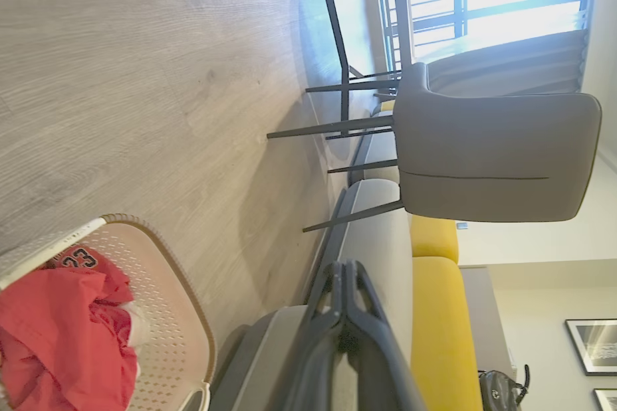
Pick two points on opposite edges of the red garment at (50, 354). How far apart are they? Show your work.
True span ≈ 14.6 cm
Edges: (1, 365), (127, 338)
Apparent span = √((127 − 1)² + (365 − 338)²) = 129 px
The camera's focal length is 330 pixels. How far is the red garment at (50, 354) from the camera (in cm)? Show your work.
Depth = focal length × true span ÷ apparent span = 330 × 14.6 ÷ 129 = 37.3 cm
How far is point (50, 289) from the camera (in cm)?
36.4
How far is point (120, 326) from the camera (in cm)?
46.6
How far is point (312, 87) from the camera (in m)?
1.460
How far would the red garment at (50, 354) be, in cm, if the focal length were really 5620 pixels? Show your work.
Depth = focal length × true span ÷ apparent span = 5620 × 14.6 ÷ 129 = 636.1 cm
